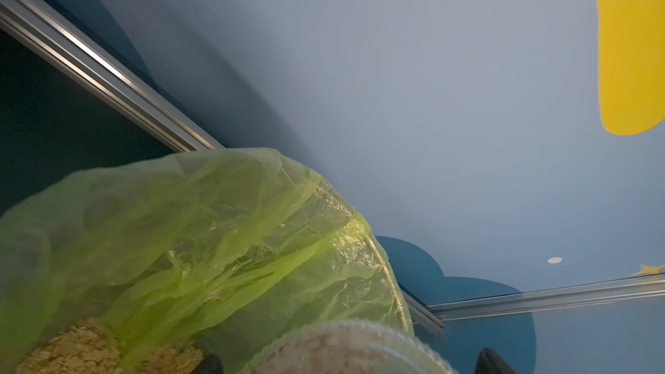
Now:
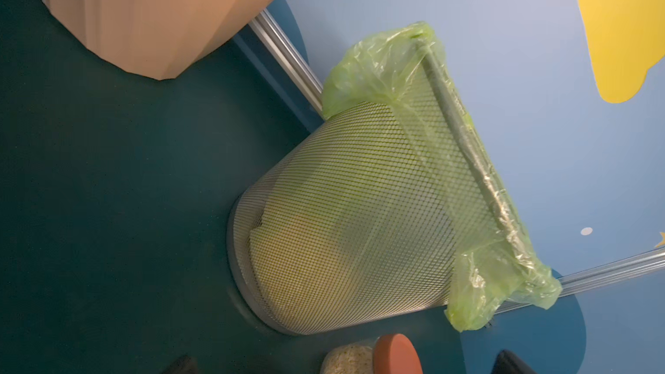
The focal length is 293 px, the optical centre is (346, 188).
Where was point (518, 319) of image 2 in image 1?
[468, 329]
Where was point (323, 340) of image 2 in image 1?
out of view
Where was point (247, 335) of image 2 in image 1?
out of view
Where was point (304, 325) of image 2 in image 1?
out of view
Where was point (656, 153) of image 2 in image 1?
[662, 194]
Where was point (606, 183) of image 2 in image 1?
[587, 220]
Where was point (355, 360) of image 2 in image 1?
out of view
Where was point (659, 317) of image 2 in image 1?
[617, 358]
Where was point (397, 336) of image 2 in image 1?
out of view
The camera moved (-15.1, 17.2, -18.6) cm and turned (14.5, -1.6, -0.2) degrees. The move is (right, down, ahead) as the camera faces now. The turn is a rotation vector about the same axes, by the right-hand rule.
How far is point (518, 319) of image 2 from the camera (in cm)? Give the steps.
In image 1: (468, 329)
Lens distortion: small, but non-square pixels can throw off triangulation
Depth by eye ≈ 79.0 cm
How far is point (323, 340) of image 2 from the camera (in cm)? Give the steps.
In image 1: out of view, so can't triangulate
Depth by eye ≈ 39.7 cm
